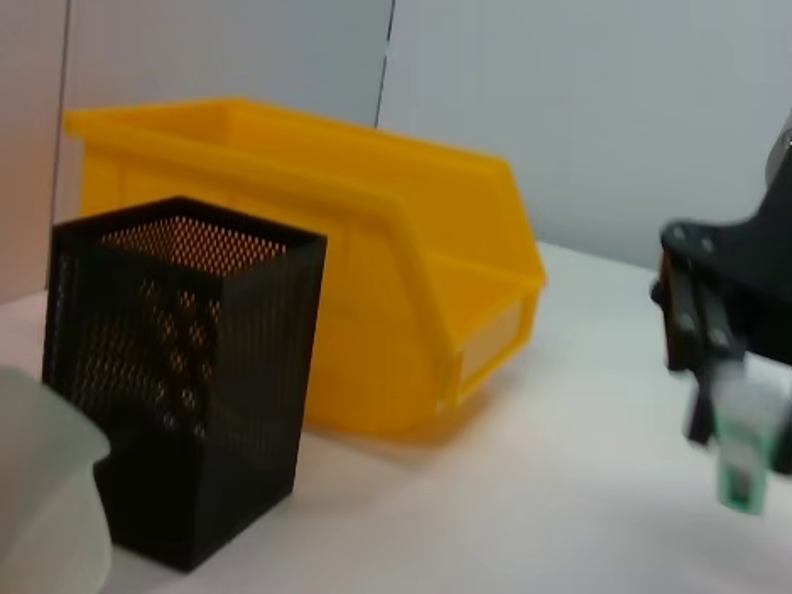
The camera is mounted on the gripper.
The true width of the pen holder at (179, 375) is 10 cm.
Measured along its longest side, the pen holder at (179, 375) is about 14 cm.
